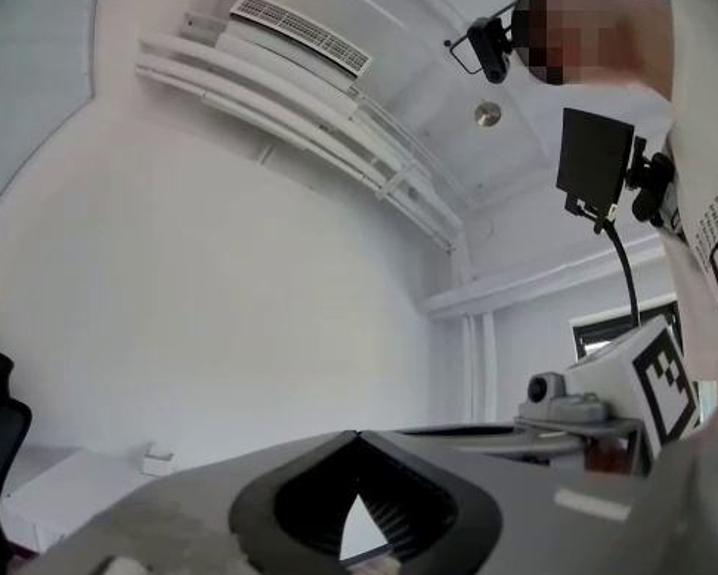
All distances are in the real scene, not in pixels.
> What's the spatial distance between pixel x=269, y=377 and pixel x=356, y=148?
1.64 meters
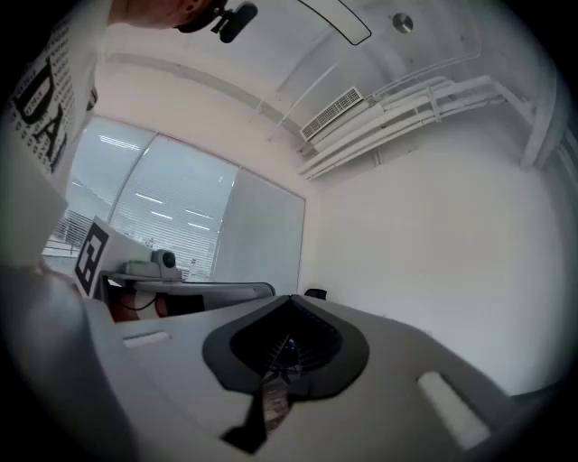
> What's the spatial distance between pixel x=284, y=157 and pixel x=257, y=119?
0.76 meters
